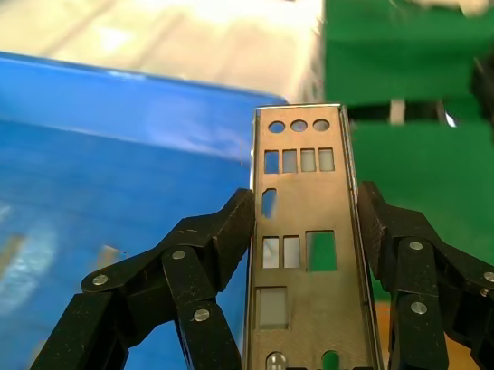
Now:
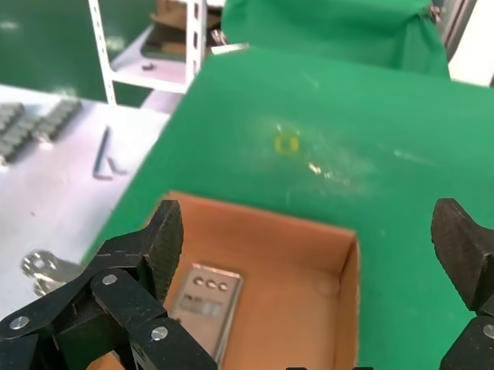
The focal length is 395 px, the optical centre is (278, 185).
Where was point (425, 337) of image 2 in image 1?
out of view
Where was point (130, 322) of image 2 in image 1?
on the gripper
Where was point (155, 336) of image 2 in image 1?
on the gripper
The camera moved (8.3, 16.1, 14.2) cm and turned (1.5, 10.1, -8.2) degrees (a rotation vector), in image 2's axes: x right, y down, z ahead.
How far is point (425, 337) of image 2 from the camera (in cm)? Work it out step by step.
Same point in image 1: out of view, so can't triangulate
Depth by eye ≈ 33.5 cm
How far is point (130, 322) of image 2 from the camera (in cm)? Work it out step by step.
Same point in image 1: it moves with the camera, so can't triangulate
Depth by eye ≈ 9.1 cm
